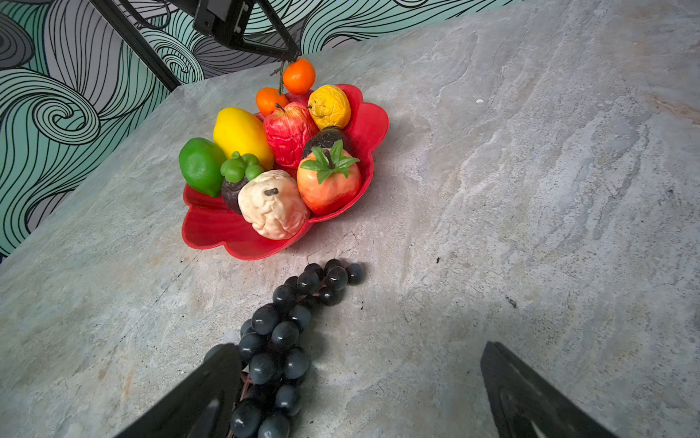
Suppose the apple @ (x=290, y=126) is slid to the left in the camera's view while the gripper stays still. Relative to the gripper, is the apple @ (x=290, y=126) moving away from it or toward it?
away from it
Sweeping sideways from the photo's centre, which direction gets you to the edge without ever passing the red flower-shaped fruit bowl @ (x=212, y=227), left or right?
right
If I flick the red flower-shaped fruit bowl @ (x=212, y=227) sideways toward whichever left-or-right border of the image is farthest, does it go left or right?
right
